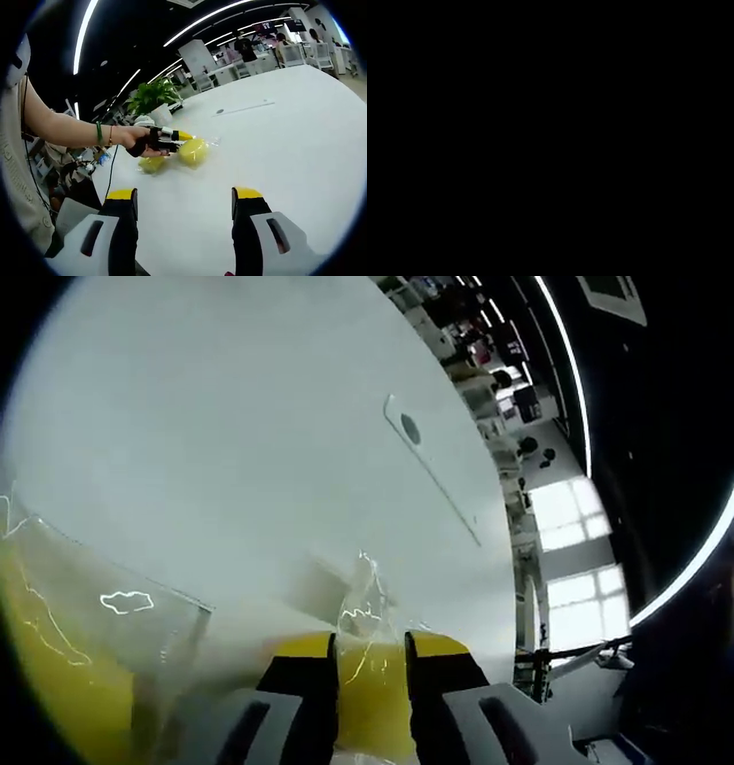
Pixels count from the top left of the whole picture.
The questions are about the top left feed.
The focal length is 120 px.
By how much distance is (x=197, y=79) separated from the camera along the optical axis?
10.889ft

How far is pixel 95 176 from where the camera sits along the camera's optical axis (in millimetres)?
769

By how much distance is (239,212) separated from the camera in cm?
6.6

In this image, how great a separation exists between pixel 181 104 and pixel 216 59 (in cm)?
526.2

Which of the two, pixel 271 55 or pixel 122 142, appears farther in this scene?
pixel 271 55

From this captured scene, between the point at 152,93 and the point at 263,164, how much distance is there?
0.732m

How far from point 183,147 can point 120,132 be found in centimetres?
18.7

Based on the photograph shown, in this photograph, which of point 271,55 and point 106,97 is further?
point 106,97

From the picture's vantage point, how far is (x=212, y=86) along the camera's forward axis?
306.9 centimetres

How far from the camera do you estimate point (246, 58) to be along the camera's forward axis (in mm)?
2008

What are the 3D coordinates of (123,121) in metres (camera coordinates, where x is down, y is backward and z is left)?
(-0.733, -5.453, 3.017)

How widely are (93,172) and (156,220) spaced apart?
3.709 feet

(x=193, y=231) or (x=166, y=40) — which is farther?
(x=166, y=40)

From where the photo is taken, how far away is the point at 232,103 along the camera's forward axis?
21.37 inches

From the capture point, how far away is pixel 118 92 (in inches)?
194.97

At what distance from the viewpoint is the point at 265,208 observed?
6.0 centimetres

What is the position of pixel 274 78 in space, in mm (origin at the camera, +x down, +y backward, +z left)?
(-344, -521, -550)

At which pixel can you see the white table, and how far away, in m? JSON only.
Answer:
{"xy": [276, 144], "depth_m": 0.219}

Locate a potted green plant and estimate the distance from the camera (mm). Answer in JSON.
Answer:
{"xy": [151, 95], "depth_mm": 742}
